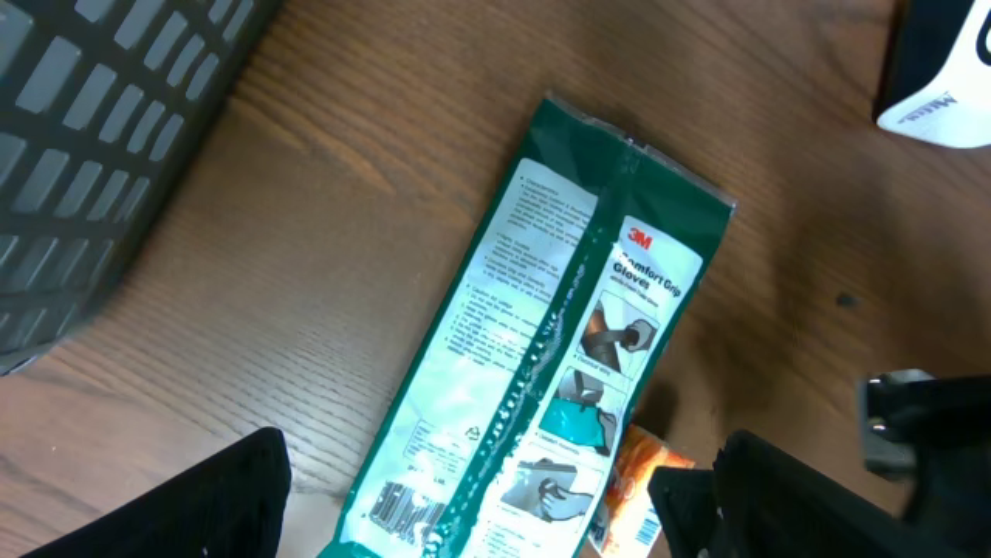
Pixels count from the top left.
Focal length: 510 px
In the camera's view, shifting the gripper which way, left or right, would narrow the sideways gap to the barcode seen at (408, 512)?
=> left
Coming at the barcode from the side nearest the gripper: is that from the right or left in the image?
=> right
